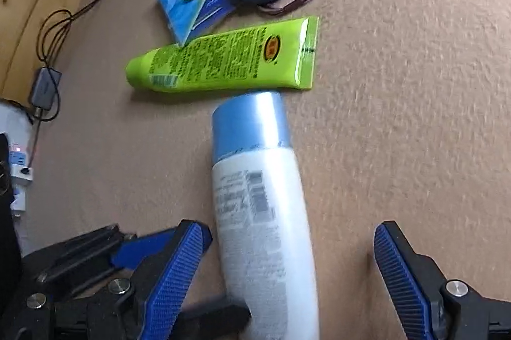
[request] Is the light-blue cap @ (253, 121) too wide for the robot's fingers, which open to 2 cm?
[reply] Yes
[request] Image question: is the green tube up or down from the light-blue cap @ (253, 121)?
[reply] Up
